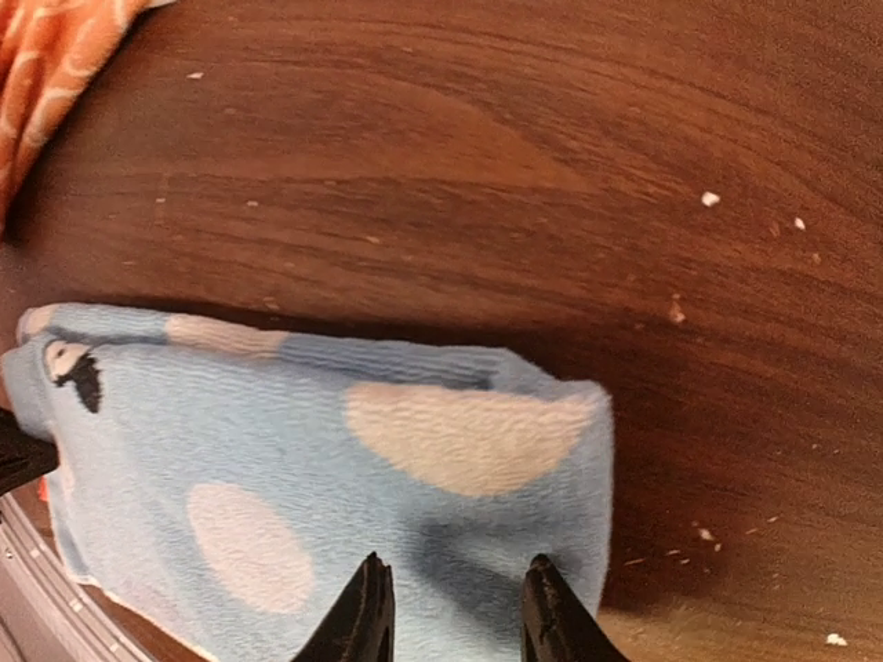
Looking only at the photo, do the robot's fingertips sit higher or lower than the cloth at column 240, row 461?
Lower.
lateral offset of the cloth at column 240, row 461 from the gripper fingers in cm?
left 6
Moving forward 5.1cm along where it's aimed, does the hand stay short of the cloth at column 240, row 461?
No.
